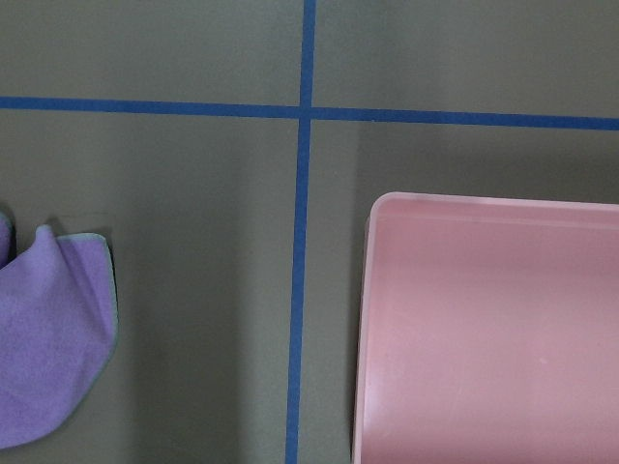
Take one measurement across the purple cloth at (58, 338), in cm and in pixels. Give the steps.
Real size ≈ 15.2 cm
Opposite edges: (58, 238), (58, 425)
Size in the image = 425 - 238 = 187 px
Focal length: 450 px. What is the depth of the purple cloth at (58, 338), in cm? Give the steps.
Depth = focal length · real size / size in the image = 450 · 15.2 / 187 = 36.6 cm
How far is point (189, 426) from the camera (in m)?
0.37
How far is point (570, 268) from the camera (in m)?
0.37
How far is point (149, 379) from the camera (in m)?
0.37
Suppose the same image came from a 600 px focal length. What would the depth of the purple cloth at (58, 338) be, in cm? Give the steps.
Depth = focal length · real size / size in the image = 600 · 15.2 / 187 = 48.8 cm
